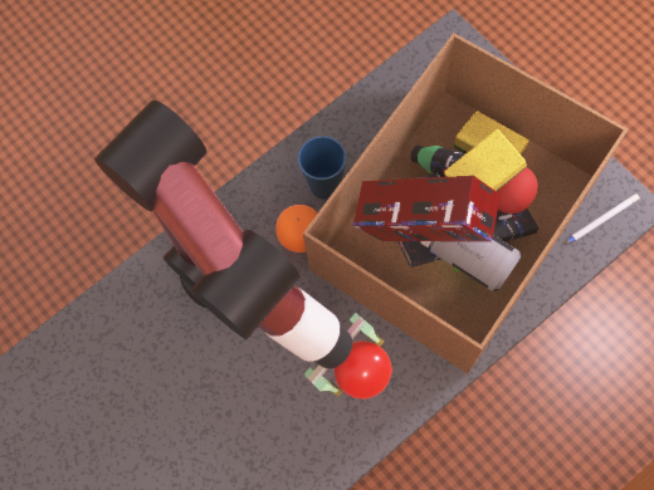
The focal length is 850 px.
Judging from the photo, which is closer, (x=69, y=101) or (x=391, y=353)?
(x=391, y=353)

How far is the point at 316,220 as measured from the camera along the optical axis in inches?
48.19

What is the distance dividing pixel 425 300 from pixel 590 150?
0.351 meters

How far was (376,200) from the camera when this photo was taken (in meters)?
1.207

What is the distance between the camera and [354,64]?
2.298 meters

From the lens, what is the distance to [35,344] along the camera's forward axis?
1.356 metres

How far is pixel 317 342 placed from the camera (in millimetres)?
1007

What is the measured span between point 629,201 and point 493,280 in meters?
0.327

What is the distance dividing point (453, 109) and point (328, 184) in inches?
10.96

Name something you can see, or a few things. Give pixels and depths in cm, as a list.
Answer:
- pen (604,217): 137.4 cm
- cup (322,163): 141.2 cm
- sponge (489,161): 124.4 cm
- box (428,209): 114.3 cm

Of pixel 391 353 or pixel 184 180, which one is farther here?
pixel 391 353

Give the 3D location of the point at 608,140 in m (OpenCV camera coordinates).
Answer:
(0.425, -0.159, 1.295)

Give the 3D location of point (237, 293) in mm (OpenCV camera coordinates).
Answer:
(-97, 52, 910)

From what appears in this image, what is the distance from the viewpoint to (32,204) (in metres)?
2.202

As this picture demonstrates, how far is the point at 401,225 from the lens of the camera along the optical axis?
1166 mm

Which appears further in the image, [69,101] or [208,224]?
[69,101]

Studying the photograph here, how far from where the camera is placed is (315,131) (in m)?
1.464

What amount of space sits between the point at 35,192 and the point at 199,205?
1434 mm
